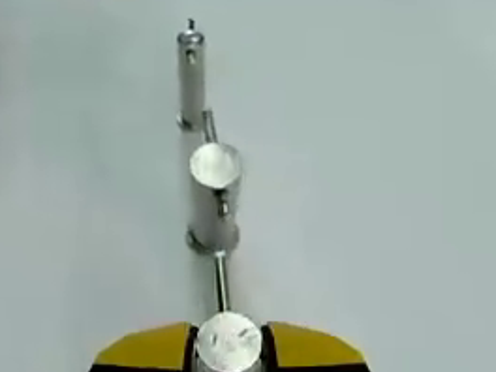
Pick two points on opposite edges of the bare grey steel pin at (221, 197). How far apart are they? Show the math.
Actual size: about 1.7 cm
Edges: (193, 197), (238, 198)
Size in the image = sqrt((238 - 193)^2 + (198 - 197)^2) = 45 px
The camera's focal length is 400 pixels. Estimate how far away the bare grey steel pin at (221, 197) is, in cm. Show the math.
Distance = focal length * actual size / size in the image = 400 * 1.7 / 45 = 15.1 cm
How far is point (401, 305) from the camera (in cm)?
17.2
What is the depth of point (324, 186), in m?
0.21
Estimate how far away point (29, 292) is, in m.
0.17
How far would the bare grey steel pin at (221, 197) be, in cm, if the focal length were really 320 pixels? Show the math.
Distance = focal length * actual size / size in the image = 320 * 1.7 / 45 = 12.1 cm
